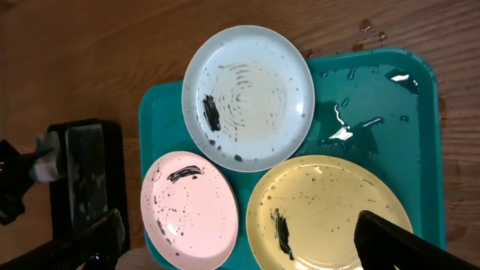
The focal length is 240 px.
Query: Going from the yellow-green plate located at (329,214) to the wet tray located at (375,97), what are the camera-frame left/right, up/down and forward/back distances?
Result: right: 4.3 centimetres, up: 13.8 centimetres and back: 2.2 centimetres
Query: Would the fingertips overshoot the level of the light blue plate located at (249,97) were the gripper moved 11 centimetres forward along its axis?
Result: no
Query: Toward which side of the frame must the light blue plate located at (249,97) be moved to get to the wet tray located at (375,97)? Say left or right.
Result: right
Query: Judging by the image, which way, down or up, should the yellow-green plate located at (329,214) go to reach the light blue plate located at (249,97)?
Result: up
